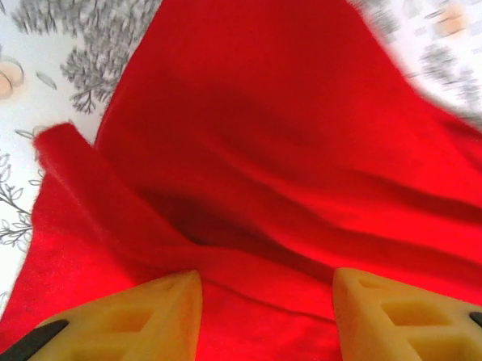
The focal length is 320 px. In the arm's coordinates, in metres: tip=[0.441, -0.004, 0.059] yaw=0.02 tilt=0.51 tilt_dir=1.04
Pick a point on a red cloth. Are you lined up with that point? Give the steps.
Red cloth: pixel (267, 157)
Going straight down, the gripper lands at: (242, 251)
Offset right in the image ≈ 0.011 m
Offset up in the image ≈ 0.038 m
Image right, in the arm's axes = (cos(yaw), sin(yaw)) = (cos(0.02), sin(0.02)) = (1.000, 0.020)
Image up, in the arm's axes = (-sin(yaw), cos(yaw)) = (-0.020, 1.000)
Move = offset right · image right + offset up · image up = 0.011 · (1.000, 0.020) + 0.038 · (-0.020, 1.000) = (0.010, 0.038) m
New position = tip + move = (0.441, -0.004) + (0.010, 0.038) = (0.451, 0.034) m
Distance to move = √(0.010² + 0.038²) = 0.039 m
Lined up (within 0.02 m)? 0.039 ≥ 0.02, so no
